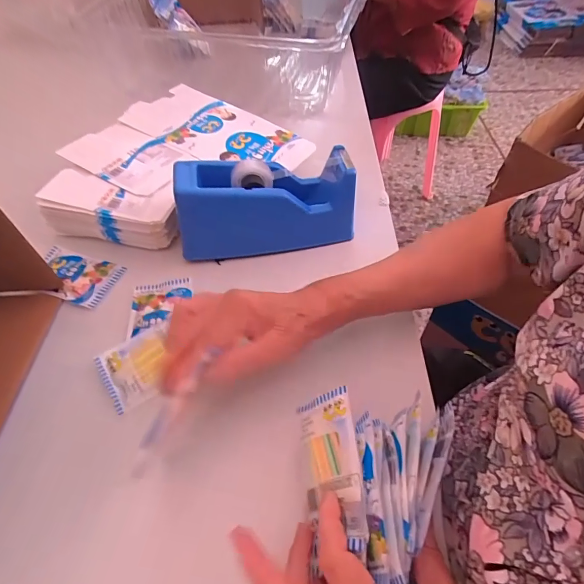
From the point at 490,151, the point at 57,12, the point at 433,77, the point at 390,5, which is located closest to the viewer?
the point at 57,12

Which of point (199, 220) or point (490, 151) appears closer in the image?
point (199, 220)

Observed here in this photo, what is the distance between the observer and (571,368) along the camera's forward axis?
0.675 feet

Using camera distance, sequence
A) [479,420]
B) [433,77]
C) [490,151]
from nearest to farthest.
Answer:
1. [479,420]
2. [433,77]
3. [490,151]

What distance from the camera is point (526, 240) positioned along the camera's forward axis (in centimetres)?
30.8

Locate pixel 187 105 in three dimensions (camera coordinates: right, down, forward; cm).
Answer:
(-16.4, -29.1, 59.3)

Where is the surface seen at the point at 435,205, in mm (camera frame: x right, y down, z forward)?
(565, -341, 1497)

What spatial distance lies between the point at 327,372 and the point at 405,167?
1485mm

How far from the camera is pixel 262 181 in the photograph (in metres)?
0.416

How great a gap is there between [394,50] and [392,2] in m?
0.119

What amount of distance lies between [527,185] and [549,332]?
1.014 metres

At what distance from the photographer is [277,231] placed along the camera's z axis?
1.432 feet

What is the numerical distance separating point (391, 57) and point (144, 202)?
2.850ft

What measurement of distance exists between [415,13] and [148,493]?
108.8cm

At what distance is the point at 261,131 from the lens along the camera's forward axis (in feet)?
1.857

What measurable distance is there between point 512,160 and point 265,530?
1.050 m

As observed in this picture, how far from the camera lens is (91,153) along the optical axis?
0.491 m

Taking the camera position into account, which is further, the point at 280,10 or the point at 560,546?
the point at 280,10

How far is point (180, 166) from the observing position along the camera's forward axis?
407mm

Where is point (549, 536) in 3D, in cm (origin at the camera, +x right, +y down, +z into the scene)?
(13.6, 12.9, 20.3)

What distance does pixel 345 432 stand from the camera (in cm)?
27.6

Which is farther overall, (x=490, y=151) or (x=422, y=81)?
(x=490, y=151)

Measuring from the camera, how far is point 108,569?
30.8 centimetres
